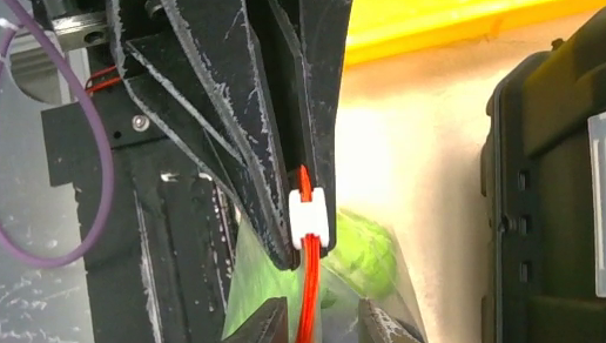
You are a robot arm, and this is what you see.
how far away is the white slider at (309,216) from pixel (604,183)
Somewhere around 12.2 centimeters.
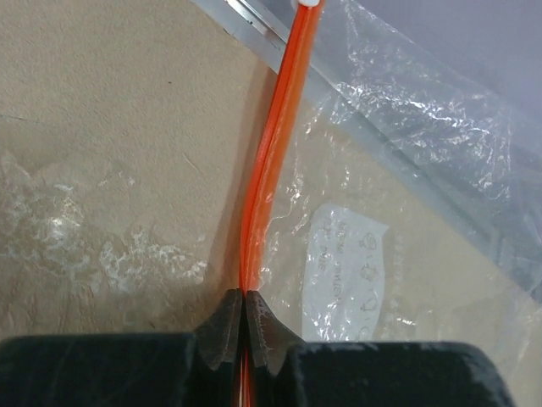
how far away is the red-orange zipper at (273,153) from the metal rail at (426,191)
Somewhere around 13.7 centimeters.
